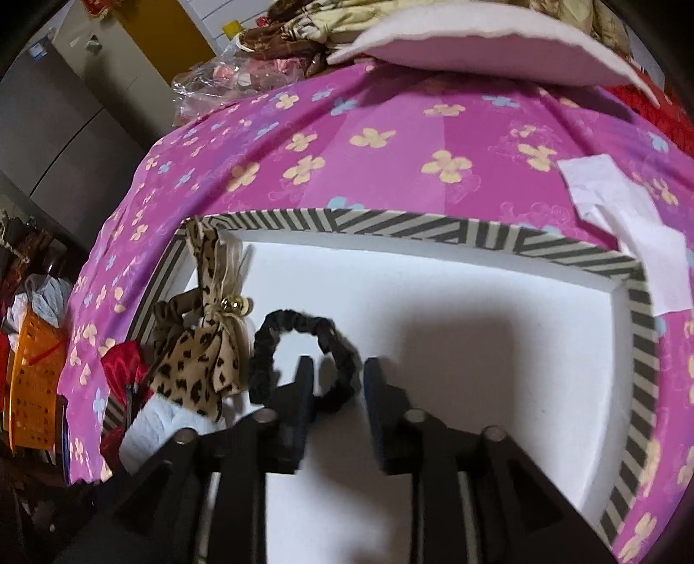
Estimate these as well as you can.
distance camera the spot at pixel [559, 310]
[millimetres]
106 mm.
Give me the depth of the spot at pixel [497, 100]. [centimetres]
20 cm or so.
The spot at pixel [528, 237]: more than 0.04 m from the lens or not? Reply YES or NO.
YES
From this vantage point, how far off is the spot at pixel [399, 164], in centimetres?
Its depth is about 20 cm.
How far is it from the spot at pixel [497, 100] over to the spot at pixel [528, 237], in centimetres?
Roughly 25 cm in a straight line.
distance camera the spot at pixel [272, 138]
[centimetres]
27 cm, roughly.
